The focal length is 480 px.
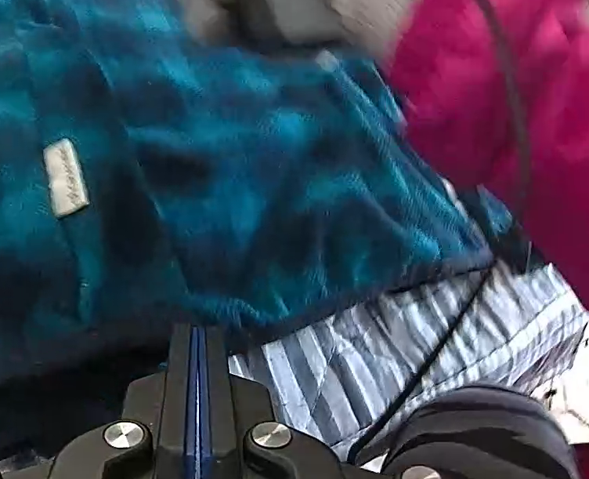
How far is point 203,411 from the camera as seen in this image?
0.285ft

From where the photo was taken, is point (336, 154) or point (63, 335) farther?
point (336, 154)

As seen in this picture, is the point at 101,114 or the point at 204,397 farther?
the point at 101,114

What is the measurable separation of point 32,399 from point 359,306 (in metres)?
0.174

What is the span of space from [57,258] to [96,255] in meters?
0.014

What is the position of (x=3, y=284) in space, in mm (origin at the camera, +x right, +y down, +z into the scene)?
(-92, 16, 135)

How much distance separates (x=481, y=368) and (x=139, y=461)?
26.6cm

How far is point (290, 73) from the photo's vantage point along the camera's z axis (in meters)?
0.316

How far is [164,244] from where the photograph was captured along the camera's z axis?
17.2cm

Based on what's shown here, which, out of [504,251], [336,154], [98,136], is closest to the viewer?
[98,136]

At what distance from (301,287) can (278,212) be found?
0.042m

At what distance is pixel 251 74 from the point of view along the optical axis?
0.966ft

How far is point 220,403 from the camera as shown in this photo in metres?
0.088

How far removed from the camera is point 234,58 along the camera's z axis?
0.296 m

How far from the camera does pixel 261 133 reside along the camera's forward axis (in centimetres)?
26.7

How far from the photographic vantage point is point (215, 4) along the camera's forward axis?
0.480 ft

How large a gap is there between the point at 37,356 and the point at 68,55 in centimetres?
14.0

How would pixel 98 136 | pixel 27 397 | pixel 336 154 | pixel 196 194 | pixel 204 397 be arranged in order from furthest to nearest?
pixel 336 154 > pixel 196 194 > pixel 98 136 > pixel 27 397 > pixel 204 397

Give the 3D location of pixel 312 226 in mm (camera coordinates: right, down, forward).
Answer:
(9, -7, 245)

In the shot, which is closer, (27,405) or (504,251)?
(27,405)

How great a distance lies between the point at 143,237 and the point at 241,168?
0.088 meters

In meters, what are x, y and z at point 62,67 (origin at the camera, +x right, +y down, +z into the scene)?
(-0.102, -0.078, 0.189)

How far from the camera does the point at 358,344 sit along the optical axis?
24.8 centimetres
